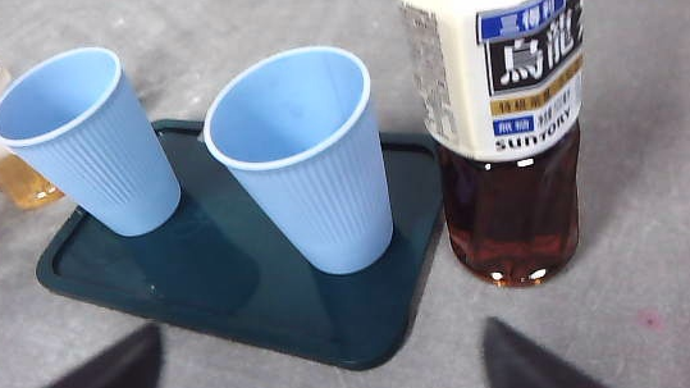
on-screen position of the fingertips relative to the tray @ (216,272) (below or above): below
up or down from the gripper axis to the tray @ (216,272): down
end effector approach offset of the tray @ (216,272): 21.1 cm
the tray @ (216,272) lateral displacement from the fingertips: left 6.4 cm
